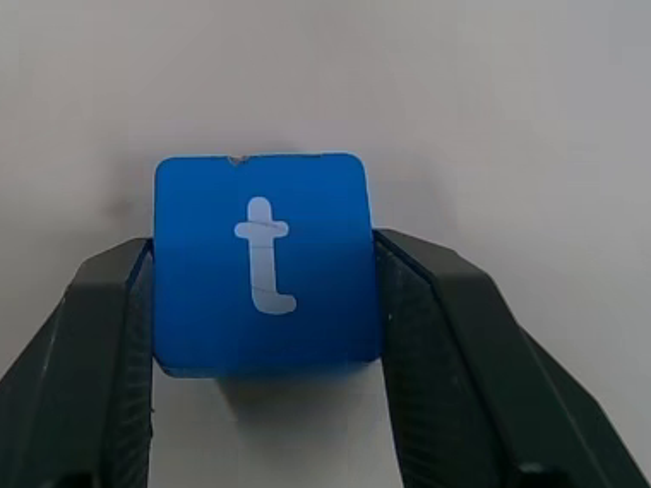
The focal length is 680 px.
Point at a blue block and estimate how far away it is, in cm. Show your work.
Pixel: (266, 288)
Edge pixels: (263, 156), (268, 373)
Size in the image = sqrt((268 - 263)**2 + (373 - 156)**2) = 217 px
Physical size ~ 3.2 cm
Depth = focal length * physical size / size in the image = 680 * 3.2 / 217 = 10.0 cm
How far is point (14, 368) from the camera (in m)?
0.069
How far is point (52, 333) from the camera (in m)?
0.072
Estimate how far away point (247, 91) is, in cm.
12.3
